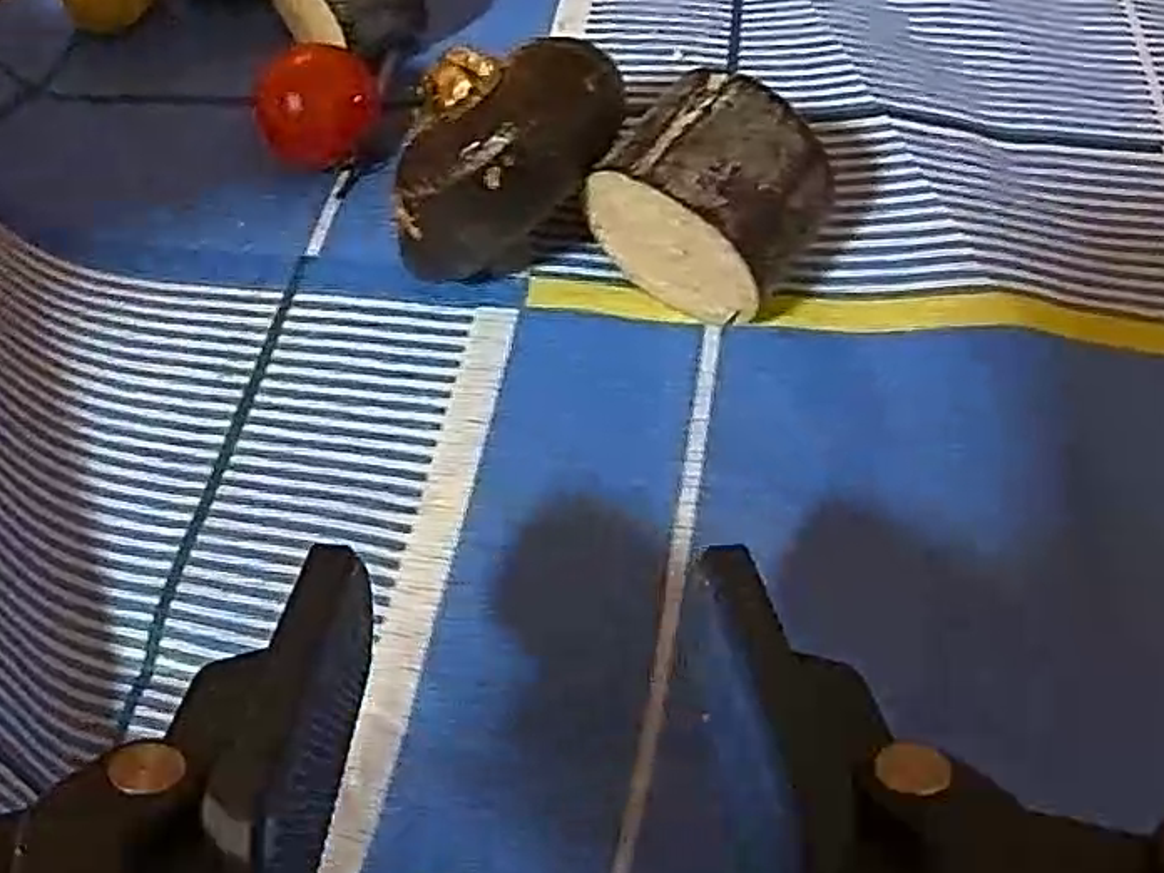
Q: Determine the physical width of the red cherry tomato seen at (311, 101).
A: 25 mm.
